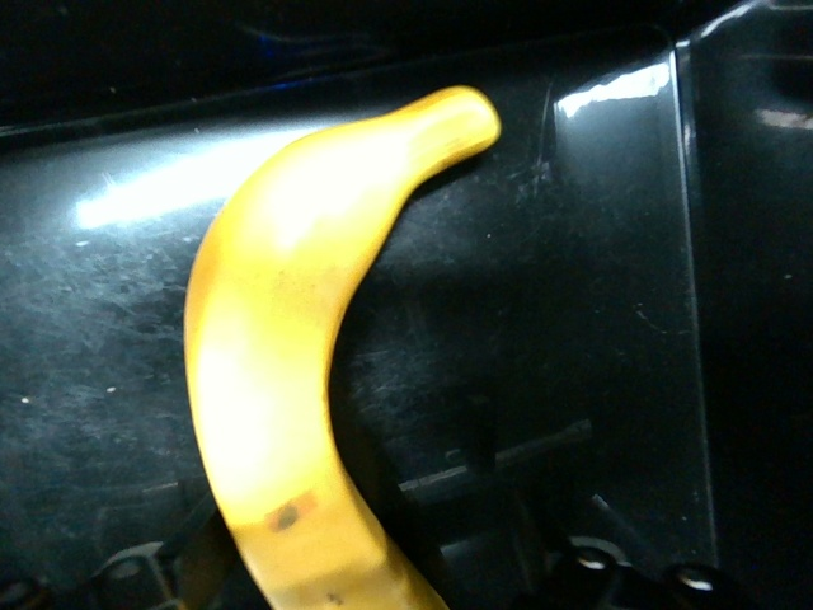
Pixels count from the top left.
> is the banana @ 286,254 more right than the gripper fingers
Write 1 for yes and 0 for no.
0
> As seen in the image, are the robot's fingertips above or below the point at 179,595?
above
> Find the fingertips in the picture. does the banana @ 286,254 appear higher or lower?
higher
